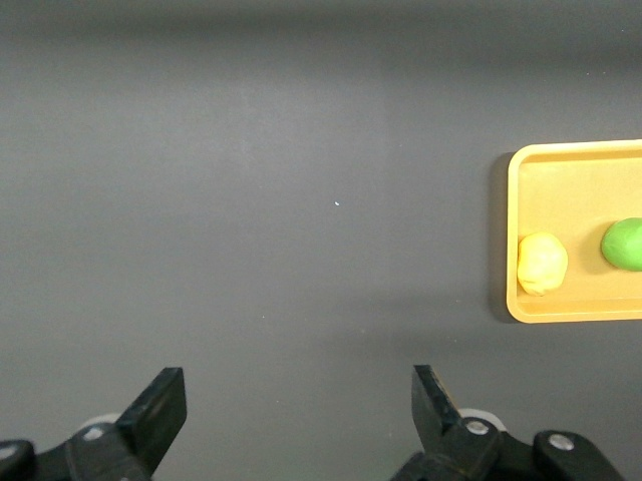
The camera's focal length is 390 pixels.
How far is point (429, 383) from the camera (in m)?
0.132
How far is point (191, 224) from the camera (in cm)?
60.8
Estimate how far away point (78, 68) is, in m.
0.583
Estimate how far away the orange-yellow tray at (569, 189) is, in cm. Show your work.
Real size: about 26.1 cm
Edges: (574, 143), (574, 320)
Size in pixels = 320 - 143 = 177 px
Depth = focal length * real size / size in pixels = 390 * 26.1 / 177 = 57.5 cm
